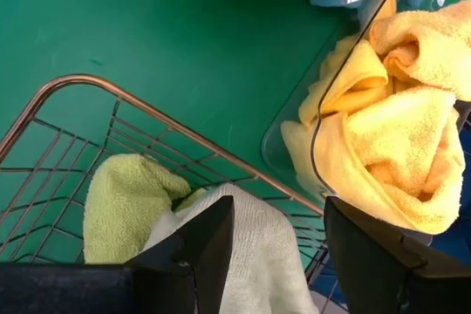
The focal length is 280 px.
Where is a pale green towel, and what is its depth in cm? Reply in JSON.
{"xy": [134, 187], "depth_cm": 22.8}
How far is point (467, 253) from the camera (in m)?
0.567
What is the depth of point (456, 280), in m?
0.044
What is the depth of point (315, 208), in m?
0.202
